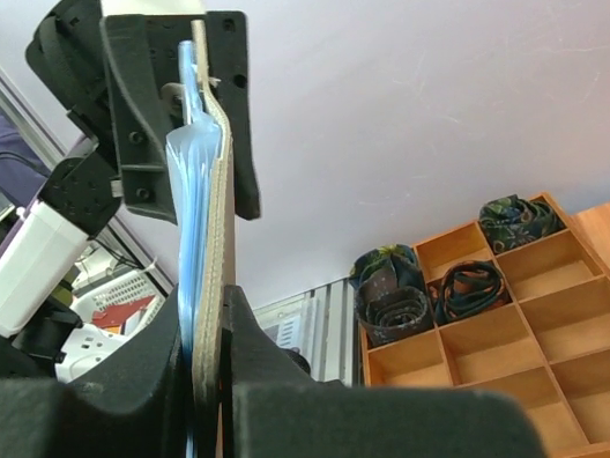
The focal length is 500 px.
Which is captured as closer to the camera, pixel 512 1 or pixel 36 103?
pixel 512 1

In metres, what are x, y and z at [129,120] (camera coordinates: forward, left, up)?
(0.248, 0.091, 0.056)

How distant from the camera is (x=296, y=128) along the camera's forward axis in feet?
2.250

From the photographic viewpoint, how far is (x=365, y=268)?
0.690 meters

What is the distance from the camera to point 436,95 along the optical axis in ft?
2.123

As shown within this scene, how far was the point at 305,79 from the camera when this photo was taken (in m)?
0.648

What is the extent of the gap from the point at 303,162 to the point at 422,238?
210 millimetres

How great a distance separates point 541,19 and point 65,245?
559mm

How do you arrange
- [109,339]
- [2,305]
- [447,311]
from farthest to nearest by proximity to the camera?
[447,311] → [109,339] → [2,305]

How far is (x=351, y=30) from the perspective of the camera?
0.613m

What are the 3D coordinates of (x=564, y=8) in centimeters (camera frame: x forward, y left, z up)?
(58.6, -27.9, 24.0)

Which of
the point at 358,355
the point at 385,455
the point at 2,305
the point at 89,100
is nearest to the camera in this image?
the point at 385,455

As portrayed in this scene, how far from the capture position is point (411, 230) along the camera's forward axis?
0.754 meters

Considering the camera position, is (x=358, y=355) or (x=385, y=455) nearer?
(x=385, y=455)

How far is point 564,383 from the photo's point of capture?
479 mm

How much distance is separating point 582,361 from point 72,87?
47.3 centimetres

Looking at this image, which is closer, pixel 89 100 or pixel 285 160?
pixel 89 100

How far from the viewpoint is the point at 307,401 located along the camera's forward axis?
3.3 cm

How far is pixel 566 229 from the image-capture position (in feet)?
1.951

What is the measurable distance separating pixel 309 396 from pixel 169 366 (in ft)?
0.183

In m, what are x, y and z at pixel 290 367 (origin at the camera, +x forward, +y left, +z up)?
(0.085, 0.003, -0.024)

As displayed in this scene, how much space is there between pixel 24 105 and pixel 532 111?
687 millimetres

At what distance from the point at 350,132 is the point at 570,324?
336 mm
